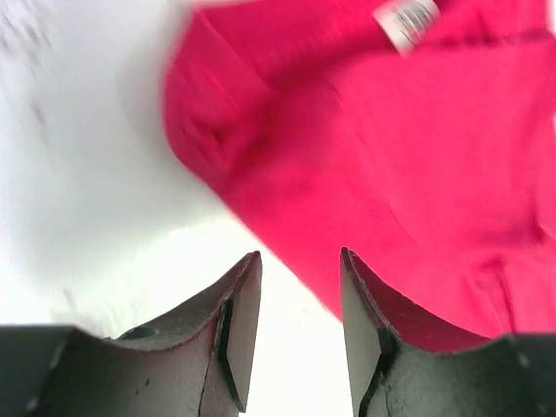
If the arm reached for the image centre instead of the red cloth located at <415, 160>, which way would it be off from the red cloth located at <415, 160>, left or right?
left

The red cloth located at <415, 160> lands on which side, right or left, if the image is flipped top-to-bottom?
right

